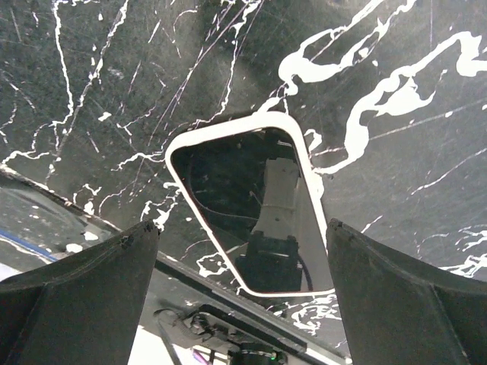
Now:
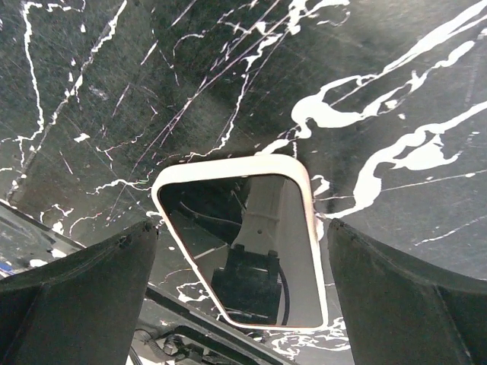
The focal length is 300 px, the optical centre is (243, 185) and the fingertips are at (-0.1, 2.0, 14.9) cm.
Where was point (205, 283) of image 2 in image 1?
[223, 253]
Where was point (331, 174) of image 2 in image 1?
[321, 127]
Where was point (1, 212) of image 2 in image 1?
[40, 199]
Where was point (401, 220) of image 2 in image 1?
[393, 168]
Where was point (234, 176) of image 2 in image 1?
[235, 134]
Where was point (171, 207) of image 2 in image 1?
[185, 173]
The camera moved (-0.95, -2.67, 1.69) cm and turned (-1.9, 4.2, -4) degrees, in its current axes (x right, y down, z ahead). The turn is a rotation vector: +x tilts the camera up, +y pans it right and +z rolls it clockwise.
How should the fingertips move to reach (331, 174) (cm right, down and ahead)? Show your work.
Match in image 1: (321, 127)
Lens distortion: small
Without the rotation = (321, 127) rotated by (1.9, -4.2, 4) degrees = (303, 122)
Parallax in y = 122 − 174 = -52 px
Pixels from centre = 122 − 185 = -63 px
Depth = (focal length × move down − pixels from centre × move ahead) / parallax = (300 × (-2.67) − (-63) × 1.69) / (-52) = (-801 − (-106.47)) / (-52) = -694.53 / (-52) = 13.4 cm
Right of the camera = (x − centre x) × depth / focal length = (331 − 243) × 13.4 / 300 = 3.9 cm
Down from the camera = (y − centre y) × depth / focal length = (174 − 185) × 13.4 / 300 = -0.5 cm
From the fingertips = (right, down, depth) − fingertips = (3.9, -0.5, 13.4) − (-0.1, 2.0, 14.9) = (4.0, -2.5, -1.5) cm
Between the fingers? no
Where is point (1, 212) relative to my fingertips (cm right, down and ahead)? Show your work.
Match in image 1: (40, 199)
Lens distortion: small
Without the rotation = (40, 199) rotated by (1.9, -4.2, 4) degrees = (6, 174)
Parallax in y = 174 − 212 = -38 px
Pixels from centre = 174 − 185 = -11 px
Depth = (focal length × move down − pixels from centre × move ahead) / parallax = (300 × (-2.67) − (-11) × 1.69) / (-38) = (-801 − (-18.59)) / (-38) = -782.41 / (-38) = 20.6 cm
Right of the camera ≈ -16.9 cm
Down from the camera ≈ 1.9 cm
From the fingertips = (right, down, depth) − fingertips = (-16.9, 1.9, 20.6) − (-0.1, 2.0, 14.9) = (-16.8, -0.1, 5.7) cm
Between the fingers? no
